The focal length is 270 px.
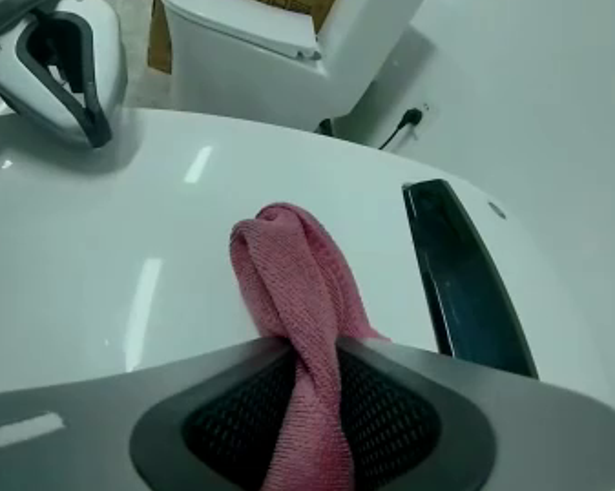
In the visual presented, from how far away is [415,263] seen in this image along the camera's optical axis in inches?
7.02

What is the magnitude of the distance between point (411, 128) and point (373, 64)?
0.186 meters

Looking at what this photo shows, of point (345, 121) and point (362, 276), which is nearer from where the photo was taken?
point (362, 276)

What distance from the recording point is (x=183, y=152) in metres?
0.175

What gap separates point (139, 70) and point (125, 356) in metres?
1.245

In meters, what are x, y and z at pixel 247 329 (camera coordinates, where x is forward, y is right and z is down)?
(0.129, -0.028, 0.040)

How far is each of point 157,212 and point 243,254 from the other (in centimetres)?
6.4

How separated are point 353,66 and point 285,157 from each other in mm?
534

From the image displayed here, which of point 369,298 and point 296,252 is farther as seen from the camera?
point 369,298

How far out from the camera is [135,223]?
0.452ft

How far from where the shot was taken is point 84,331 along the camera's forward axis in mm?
104

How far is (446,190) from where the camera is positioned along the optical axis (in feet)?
0.678

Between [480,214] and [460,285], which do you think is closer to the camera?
[460,285]

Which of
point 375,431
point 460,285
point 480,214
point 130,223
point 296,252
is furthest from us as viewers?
point 480,214

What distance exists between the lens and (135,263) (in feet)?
0.419

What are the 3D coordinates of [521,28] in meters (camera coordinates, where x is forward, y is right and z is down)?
(0.319, 0.392, -0.379)

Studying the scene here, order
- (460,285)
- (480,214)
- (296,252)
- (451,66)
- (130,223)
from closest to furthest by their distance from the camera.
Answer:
(296,252), (130,223), (460,285), (480,214), (451,66)

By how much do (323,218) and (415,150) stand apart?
49.7cm

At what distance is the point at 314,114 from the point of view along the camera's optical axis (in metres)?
0.690

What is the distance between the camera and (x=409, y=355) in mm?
91

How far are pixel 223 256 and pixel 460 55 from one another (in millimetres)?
644

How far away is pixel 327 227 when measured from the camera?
176 mm

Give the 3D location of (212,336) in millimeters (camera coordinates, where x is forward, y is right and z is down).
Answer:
(122, -43, 42)
